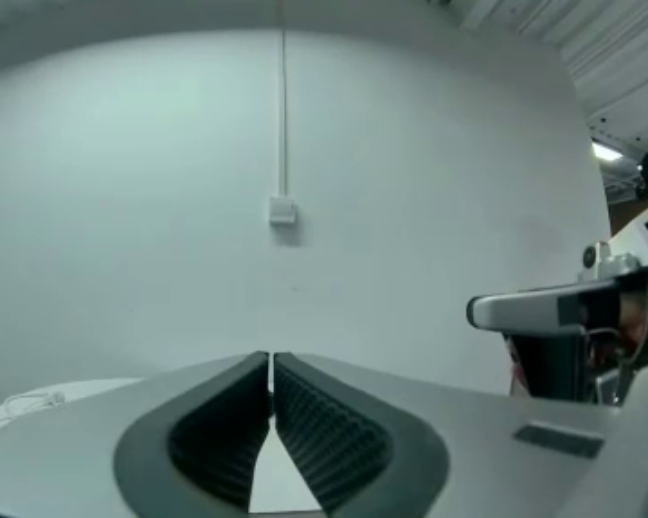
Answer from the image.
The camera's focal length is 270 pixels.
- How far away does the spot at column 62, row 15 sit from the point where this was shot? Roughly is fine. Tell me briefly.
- Depth: 68 cm.
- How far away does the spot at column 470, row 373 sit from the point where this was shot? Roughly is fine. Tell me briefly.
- Depth: 106 cm.
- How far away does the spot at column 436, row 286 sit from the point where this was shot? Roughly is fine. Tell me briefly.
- Depth: 104 cm.
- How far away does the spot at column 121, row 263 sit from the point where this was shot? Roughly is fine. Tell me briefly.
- Depth: 78 cm.
